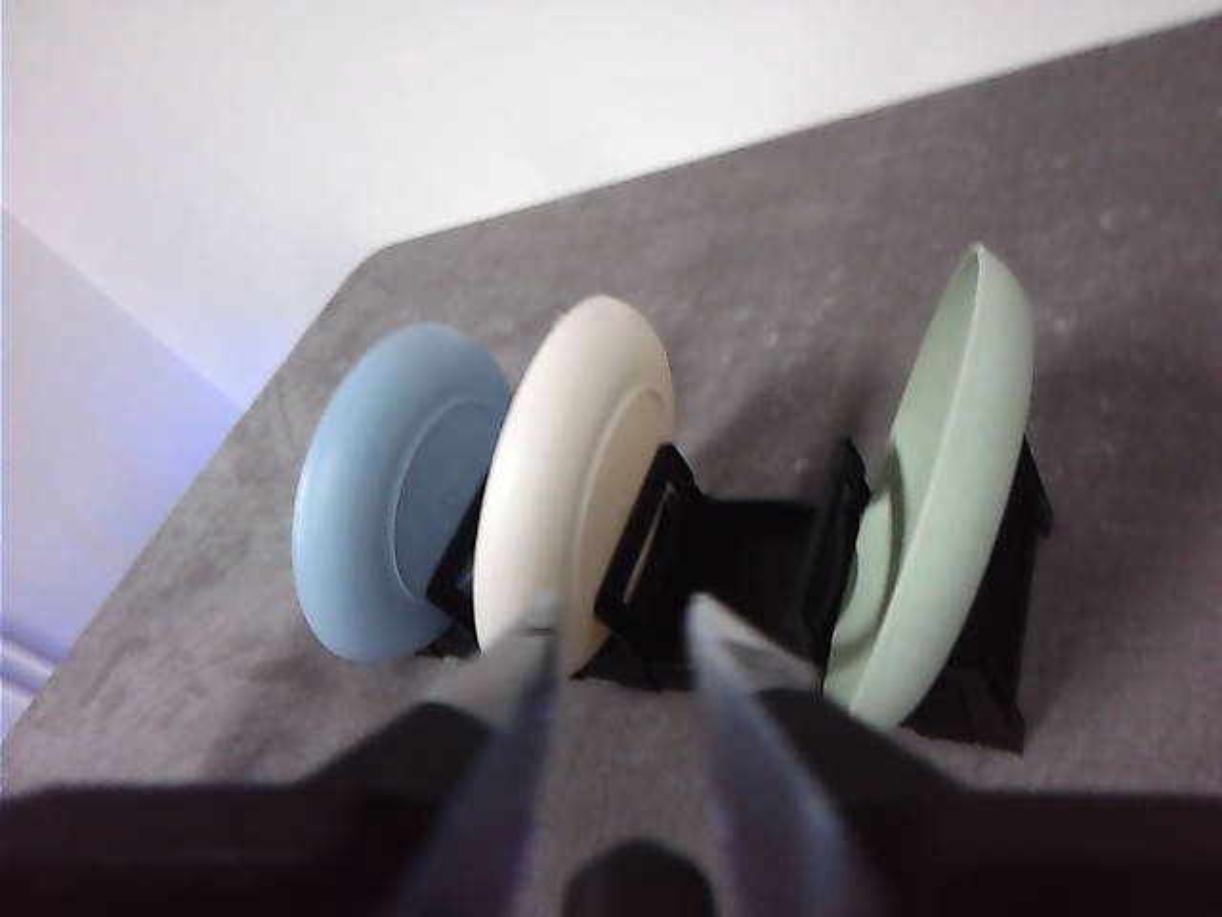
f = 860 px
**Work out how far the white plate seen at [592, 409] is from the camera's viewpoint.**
around 367 millimetres

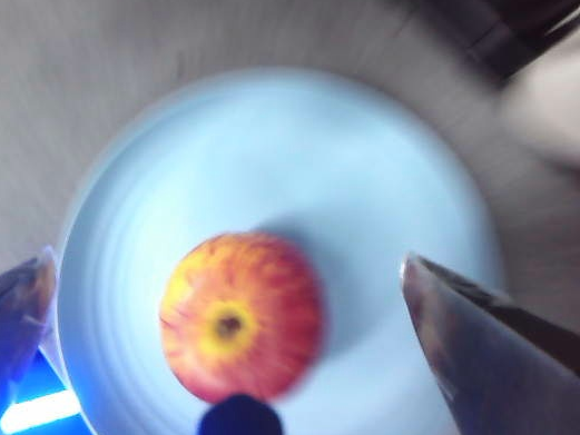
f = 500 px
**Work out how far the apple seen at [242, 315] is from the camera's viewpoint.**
around 178 millimetres

